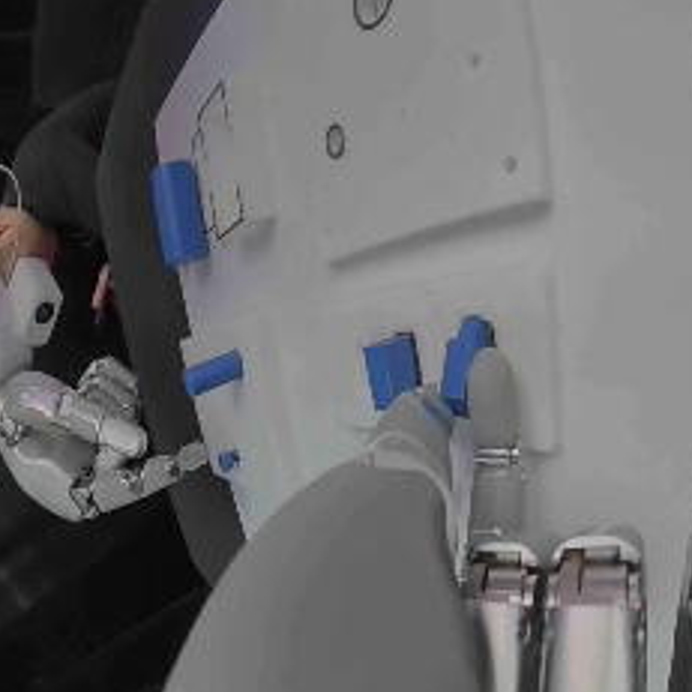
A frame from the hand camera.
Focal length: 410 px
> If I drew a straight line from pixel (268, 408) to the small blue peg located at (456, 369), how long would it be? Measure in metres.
0.16 metres
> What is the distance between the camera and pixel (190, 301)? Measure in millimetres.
367 millimetres
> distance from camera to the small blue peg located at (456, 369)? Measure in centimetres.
13 centimetres
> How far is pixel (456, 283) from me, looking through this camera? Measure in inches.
5 inches
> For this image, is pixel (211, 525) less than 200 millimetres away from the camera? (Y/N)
N
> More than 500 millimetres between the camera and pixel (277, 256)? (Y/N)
N
